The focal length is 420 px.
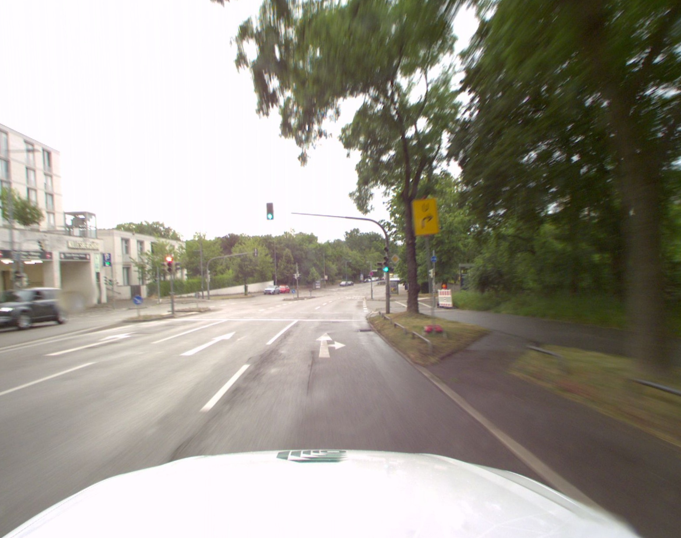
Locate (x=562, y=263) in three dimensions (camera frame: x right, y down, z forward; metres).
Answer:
(7.95, -0.16, 16.12)

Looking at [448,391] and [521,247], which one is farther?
[521,247]

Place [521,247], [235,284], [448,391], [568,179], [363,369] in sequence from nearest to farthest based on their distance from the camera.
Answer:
[448,391] < [363,369] < [568,179] < [521,247] < [235,284]

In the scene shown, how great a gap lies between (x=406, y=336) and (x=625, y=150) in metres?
6.77

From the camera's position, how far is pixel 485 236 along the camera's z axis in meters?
22.5

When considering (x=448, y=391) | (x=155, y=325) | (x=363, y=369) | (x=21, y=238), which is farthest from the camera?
(x=21, y=238)

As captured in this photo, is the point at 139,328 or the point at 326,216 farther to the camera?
the point at 326,216

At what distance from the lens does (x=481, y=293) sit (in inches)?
949

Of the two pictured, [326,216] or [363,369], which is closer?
[363,369]

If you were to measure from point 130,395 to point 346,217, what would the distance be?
59.7 ft

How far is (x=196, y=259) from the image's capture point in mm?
63341

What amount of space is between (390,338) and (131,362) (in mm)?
6830

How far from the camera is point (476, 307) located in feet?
71.0

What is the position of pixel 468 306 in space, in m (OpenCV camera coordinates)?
(6.64, 2.02, 23.01)

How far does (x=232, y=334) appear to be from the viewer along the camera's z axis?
13.7m

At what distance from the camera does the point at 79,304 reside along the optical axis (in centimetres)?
4240

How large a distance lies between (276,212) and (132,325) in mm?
9704

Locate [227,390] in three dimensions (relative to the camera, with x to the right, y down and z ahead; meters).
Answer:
(-1.72, 1.80, 6.19)

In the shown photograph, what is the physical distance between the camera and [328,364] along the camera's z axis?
27.8 ft

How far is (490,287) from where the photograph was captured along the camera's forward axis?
22227 mm

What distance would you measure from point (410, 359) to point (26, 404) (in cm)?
679

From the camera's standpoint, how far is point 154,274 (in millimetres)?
54274

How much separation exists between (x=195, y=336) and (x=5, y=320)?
1020cm
